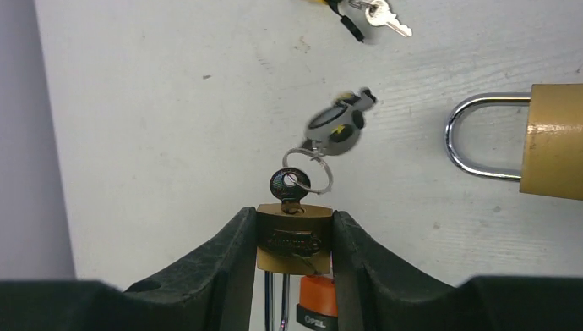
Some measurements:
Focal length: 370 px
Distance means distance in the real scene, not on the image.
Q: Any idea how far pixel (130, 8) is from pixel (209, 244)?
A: 18.0 inches
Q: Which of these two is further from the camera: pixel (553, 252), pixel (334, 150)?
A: Pixel (553, 252)
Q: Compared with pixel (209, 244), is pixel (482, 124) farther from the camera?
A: Yes
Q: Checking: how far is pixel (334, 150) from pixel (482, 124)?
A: 5.8 inches
